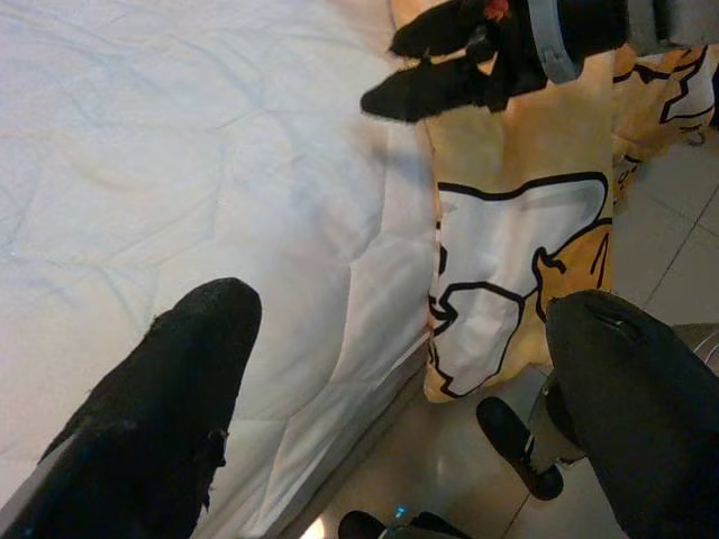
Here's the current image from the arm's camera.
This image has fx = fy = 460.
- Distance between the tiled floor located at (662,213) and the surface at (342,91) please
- The Euclidean distance from the tiled floor located at (662,213) to the surface at (342,91) measures 0.950 metres.
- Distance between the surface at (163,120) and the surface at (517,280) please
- The Euclidean distance from the surface at (163,120) to the surface at (517,280) measures 0.279 metres.
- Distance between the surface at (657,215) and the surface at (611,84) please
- The Euclidean distance from the surface at (657,215) to the surface at (611,84) measures 0.791 metres.
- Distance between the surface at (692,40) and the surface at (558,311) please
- The Euclidean distance from the surface at (692,40) to the surface at (558,311) measures 0.171 metres.
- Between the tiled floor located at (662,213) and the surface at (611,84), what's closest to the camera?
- When the tiled floor located at (662,213) and the surface at (611,84) are compared by distance to the camera, the closer is the surface at (611,84).
